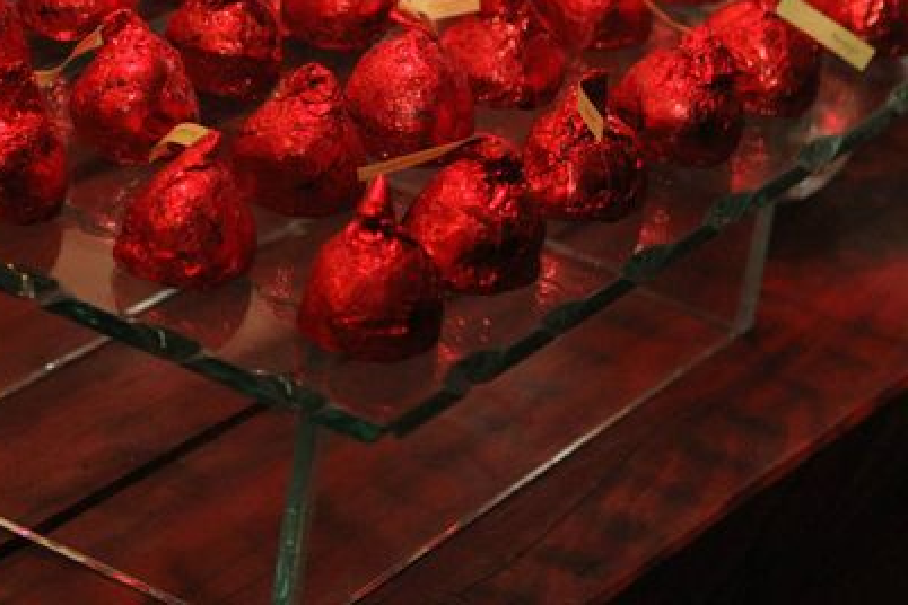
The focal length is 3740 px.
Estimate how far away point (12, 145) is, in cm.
104.5
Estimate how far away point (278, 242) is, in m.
1.071
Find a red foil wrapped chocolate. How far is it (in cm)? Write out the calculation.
Location: (371, 287)
Opposite edges: (371, 360), (378, 177)
Apparent span = √((378 - 371)² + (360 - 177)²) = 183 px
Real span ≈ 4.9 cm
Distance from the camera = focal length · real span / apparent span = 3740 · 4.9 / 183 = 100.1 cm
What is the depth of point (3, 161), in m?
1.043
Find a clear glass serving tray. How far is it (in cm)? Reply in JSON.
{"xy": [287, 244], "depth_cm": 107.0}
